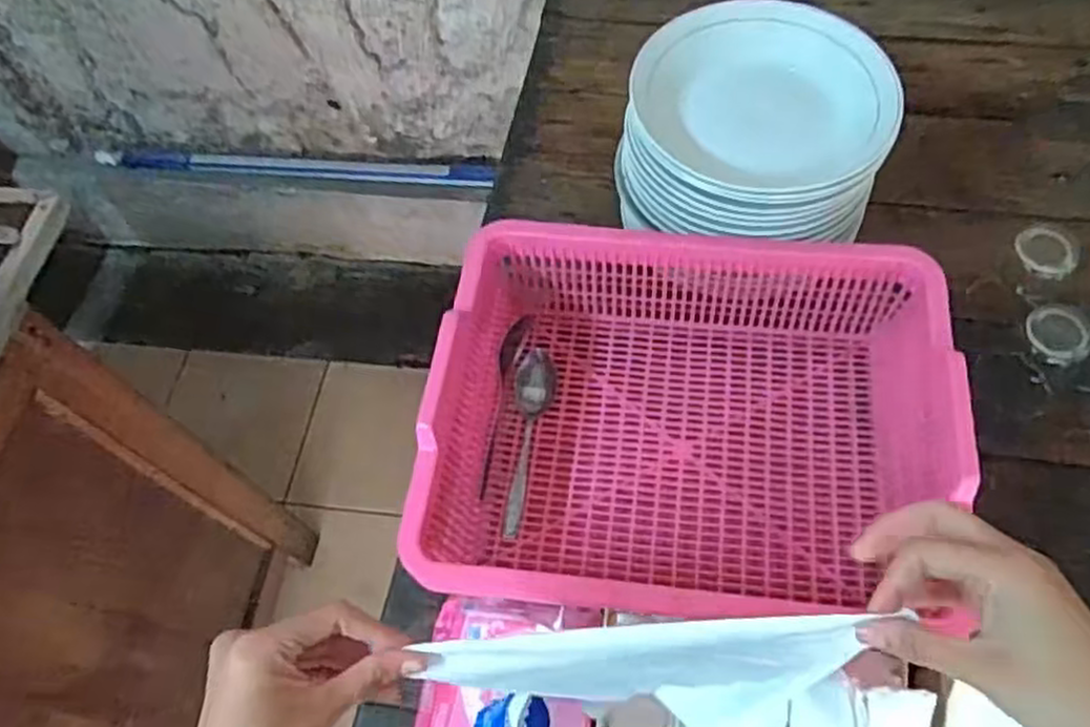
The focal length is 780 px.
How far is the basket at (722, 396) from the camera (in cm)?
63.6
